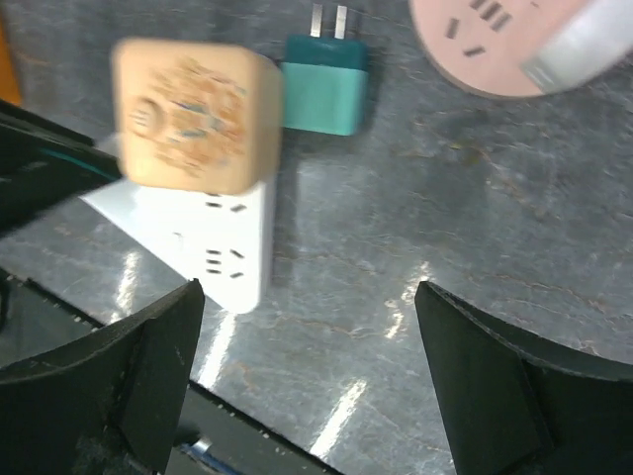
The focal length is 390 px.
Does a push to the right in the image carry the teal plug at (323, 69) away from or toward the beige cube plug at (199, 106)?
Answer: away from
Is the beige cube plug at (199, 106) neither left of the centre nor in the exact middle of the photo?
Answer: no
